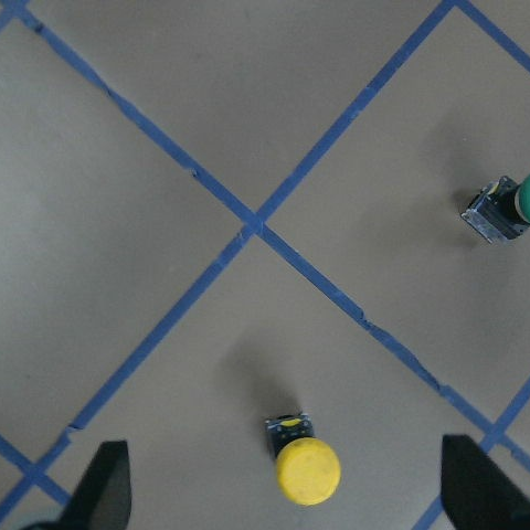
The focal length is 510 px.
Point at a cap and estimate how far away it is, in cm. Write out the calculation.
Position in the image: (306, 464)
Endpoints: (308, 437), (308, 505)
Apparent span = 505 - 437 = 68 px
Actual span ≈ 3.7 cm
Distance = focal length * actual span / apparent span = 510 * 3.7 / 68 = 27.8 cm
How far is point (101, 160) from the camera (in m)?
0.379
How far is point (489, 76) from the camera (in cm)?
39.9
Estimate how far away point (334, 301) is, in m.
0.384
